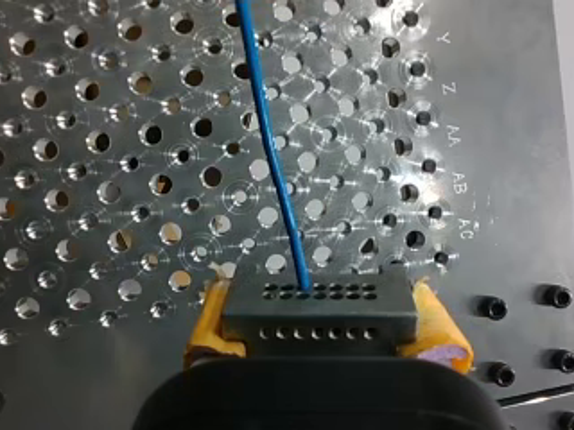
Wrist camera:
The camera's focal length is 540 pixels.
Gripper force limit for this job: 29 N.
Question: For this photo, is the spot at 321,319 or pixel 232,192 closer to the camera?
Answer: Of pixel 232,192 and the spot at 321,319, the one nearer the lens is the spot at 321,319.

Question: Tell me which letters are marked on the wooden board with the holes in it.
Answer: The board is metal, not wooden; it's marked Y, Z, AA, AB and AC.

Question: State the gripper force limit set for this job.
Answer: The gripper force limit is 29 N.

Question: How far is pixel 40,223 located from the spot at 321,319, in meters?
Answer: From pixel 40,223 to the spot at 321,319 it is 0.15 m.

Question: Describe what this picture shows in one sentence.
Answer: A blue cable runs down across a metal plate full of holes to a dark block with rows of small holes, which has orange pieces on either side of it.

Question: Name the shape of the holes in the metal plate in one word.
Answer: Round

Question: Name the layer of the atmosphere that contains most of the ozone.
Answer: The stratosphere

